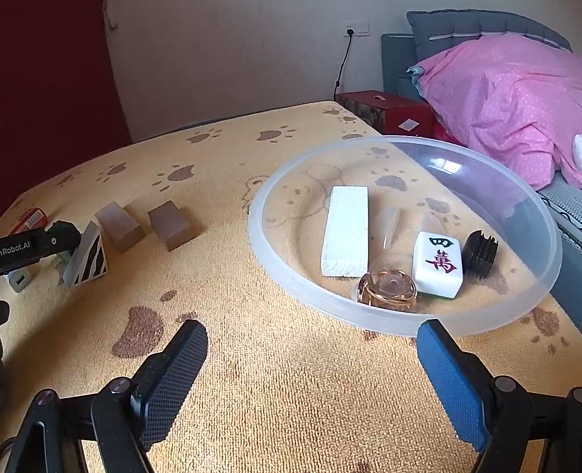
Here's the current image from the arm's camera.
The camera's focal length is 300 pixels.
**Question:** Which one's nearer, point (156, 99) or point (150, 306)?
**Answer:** Point (150, 306).

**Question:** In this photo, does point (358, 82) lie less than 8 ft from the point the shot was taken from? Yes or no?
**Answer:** Yes.

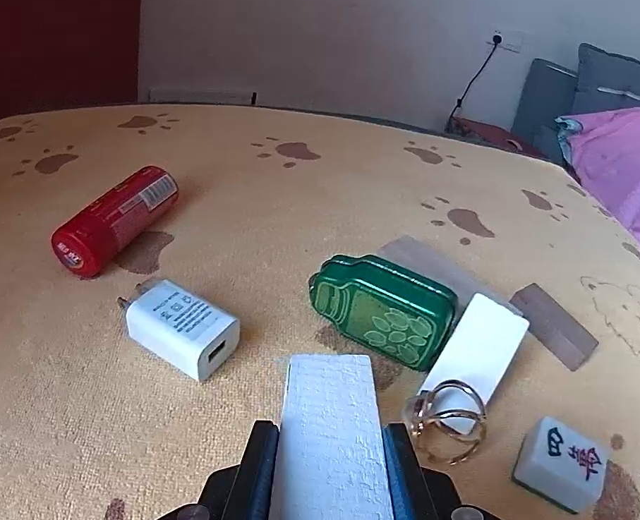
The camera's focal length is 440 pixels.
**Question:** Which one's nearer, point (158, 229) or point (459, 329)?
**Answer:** Point (459, 329).

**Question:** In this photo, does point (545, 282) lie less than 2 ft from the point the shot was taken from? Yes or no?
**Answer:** Yes.

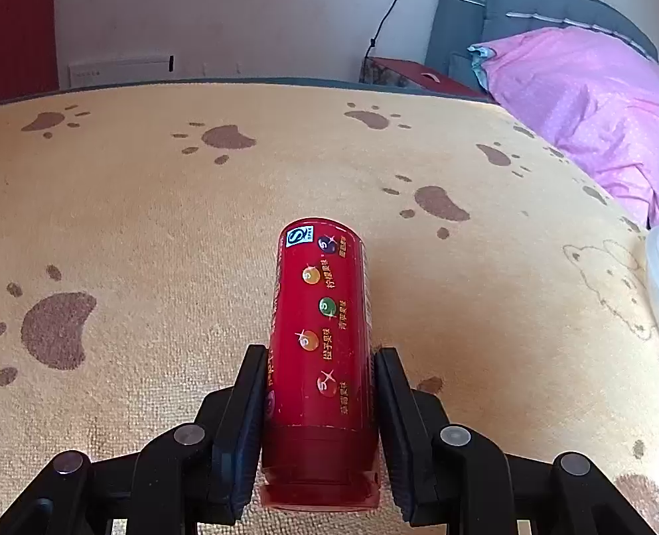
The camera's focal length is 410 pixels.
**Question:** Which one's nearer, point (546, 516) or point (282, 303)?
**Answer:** Point (546, 516).

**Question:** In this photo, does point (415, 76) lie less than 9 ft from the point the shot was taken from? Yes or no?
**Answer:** Yes.

